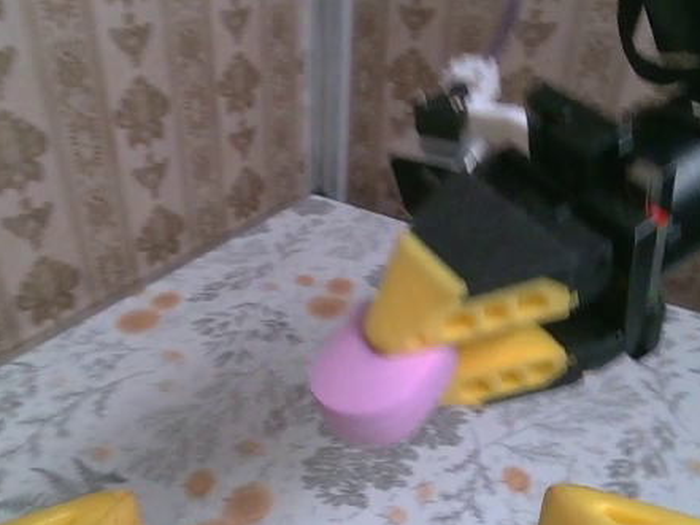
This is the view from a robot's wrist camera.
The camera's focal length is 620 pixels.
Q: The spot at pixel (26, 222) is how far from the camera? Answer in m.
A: 0.542
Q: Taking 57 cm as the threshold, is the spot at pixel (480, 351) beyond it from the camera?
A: nope
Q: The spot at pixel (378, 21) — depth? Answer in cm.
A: 76.8
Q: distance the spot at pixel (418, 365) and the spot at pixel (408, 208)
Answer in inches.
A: 4.5
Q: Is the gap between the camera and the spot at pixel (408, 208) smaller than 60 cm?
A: yep
